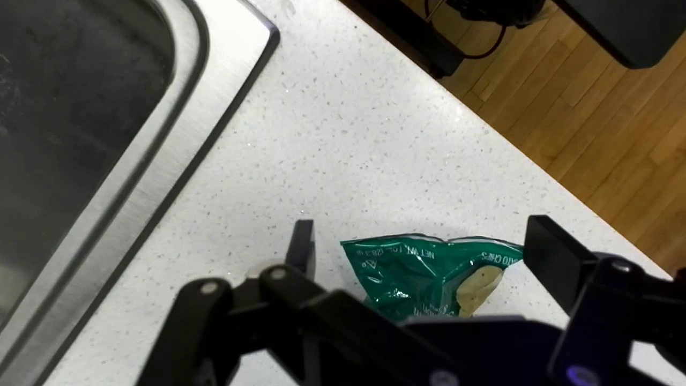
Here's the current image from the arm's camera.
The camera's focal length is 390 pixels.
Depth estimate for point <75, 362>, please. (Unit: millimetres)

318 mm

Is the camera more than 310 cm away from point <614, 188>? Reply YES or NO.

NO

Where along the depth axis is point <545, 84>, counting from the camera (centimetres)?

117.4 cm

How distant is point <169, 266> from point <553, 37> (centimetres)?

123.3 cm

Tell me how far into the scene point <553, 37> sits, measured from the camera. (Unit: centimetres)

115.0 cm

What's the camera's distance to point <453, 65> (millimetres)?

1076 mm

